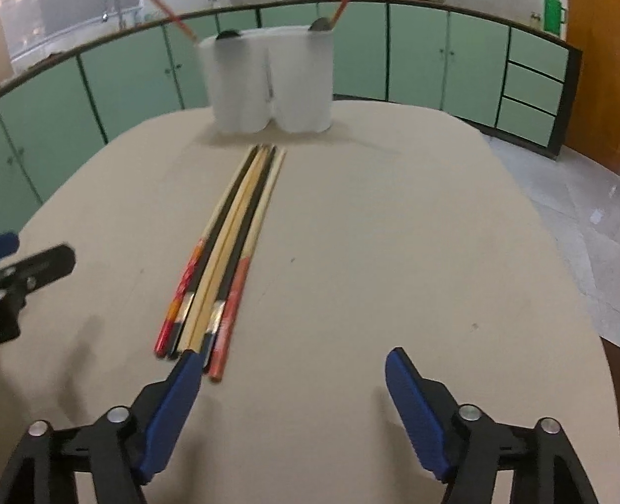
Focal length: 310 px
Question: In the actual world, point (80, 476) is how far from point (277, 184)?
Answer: Somewhere around 26 cm.

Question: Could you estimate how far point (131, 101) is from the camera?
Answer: Its depth is about 120 cm.

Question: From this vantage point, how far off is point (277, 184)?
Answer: Estimated at 26 cm.

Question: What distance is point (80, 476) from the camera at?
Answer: Its depth is about 9 cm.

